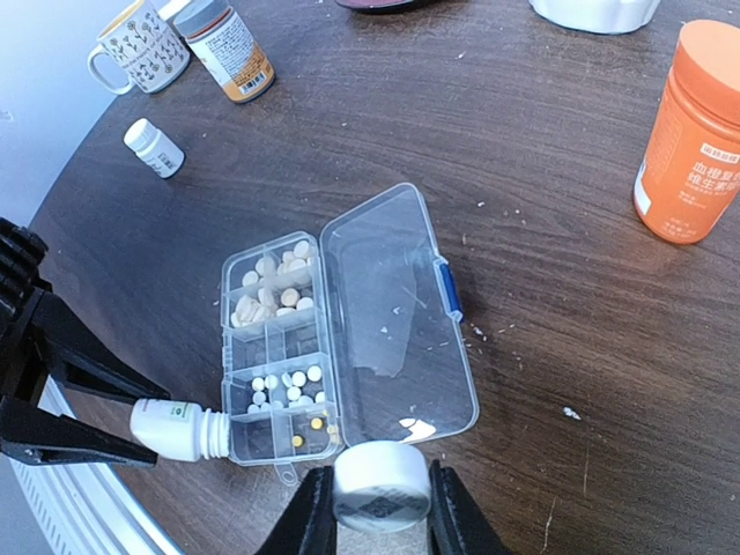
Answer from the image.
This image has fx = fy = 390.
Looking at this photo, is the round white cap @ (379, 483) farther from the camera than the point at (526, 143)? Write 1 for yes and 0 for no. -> 0
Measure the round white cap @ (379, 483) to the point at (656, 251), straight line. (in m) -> Approximately 0.187 m
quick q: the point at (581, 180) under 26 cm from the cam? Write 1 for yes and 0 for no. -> 1
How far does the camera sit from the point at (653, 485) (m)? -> Approximately 0.130 m
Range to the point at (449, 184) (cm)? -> Approximately 23.1 cm
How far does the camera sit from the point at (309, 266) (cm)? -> Approximately 22.3 cm
